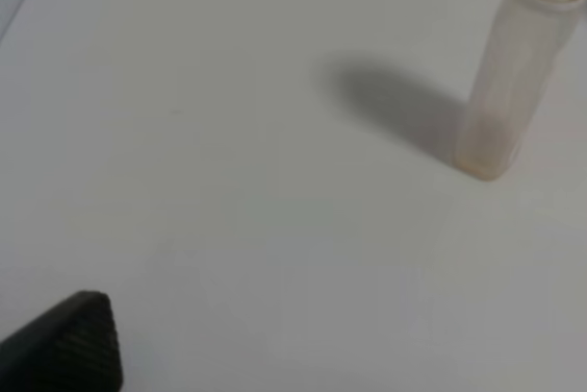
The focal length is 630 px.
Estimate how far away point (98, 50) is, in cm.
48.0
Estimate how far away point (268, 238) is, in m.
0.39
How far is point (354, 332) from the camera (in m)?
0.35
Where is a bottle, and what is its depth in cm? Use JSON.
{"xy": [539, 10], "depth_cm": 31.6}
